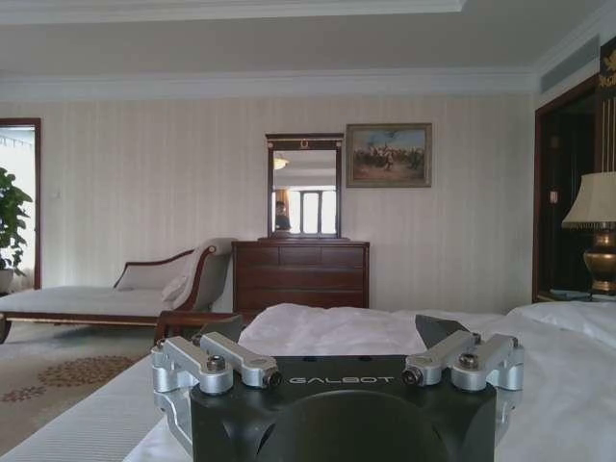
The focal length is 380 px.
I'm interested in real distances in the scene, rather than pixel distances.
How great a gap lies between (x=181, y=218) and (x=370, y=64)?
228.5 centimetres

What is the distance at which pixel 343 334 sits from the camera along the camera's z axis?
1.227 meters

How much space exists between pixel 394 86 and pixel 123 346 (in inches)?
129.94

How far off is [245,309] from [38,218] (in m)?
2.401

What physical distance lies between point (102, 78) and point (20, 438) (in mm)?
3287

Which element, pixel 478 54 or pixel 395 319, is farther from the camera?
pixel 478 54

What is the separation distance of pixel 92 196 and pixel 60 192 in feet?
1.135

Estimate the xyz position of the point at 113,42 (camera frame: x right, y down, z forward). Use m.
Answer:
(-1.589, -1.566, 3.043)

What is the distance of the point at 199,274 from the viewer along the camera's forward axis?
9.672 ft

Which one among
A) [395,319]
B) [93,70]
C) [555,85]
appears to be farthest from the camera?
[93,70]

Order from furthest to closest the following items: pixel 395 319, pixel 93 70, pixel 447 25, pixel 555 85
pixel 93 70
pixel 555 85
pixel 447 25
pixel 395 319

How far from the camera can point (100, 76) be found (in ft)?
12.163

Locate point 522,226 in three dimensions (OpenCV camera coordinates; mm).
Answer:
(1982, -89, 3518)

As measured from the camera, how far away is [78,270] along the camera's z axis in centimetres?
376.4

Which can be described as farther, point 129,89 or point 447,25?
point 129,89

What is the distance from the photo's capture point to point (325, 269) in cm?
315.8

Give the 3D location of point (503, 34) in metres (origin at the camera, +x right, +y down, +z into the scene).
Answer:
(1.489, -1.550, 2.882)

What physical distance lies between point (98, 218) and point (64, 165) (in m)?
0.638

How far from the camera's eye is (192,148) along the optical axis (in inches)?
145.31

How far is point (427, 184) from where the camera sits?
3558 millimetres

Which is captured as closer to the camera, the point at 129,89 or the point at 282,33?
the point at 282,33

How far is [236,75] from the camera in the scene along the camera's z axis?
3.648 metres

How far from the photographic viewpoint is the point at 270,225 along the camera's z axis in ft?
11.808
